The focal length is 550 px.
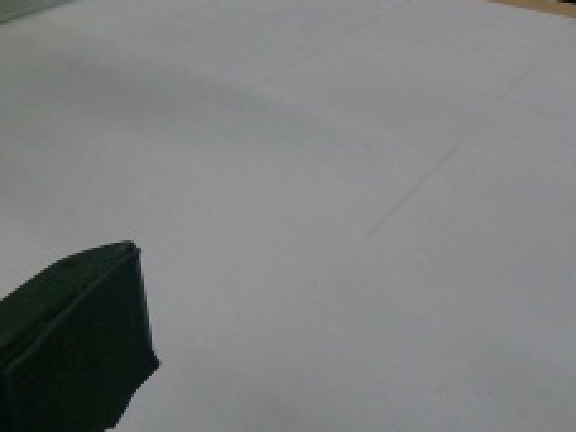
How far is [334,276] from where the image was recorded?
0.189 metres

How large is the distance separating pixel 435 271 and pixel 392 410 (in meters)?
0.057

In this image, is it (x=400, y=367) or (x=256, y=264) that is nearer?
(x=400, y=367)

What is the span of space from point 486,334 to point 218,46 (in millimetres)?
262

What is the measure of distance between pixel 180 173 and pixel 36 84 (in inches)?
5.12

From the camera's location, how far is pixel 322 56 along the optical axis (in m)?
0.336

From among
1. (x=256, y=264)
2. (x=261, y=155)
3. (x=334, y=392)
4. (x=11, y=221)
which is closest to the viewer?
(x=334, y=392)

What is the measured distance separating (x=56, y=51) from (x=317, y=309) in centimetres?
27.0

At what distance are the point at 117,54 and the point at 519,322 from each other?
0.289m

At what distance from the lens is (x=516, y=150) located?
0.243 m

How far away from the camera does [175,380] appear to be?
6.38 inches

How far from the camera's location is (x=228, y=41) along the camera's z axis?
362mm

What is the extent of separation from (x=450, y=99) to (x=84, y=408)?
0.254m

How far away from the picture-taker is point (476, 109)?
275mm

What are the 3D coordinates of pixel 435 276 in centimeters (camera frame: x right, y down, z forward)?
(5.1, 2.1, 18.5)

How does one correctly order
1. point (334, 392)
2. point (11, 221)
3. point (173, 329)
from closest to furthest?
point (334, 392) → point (173, 329) → point (11, 221)

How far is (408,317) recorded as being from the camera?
0.172 m

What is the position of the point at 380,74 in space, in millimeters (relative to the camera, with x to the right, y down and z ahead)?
(53, -81, 313)

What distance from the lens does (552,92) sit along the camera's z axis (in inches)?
11.23

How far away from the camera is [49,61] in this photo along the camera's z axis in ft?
1.147

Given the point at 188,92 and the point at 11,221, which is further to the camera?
the point at 188,92

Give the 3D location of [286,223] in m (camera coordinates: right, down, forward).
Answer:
(0.000, 0.003, 0.214)

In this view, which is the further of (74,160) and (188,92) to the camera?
(188,92)
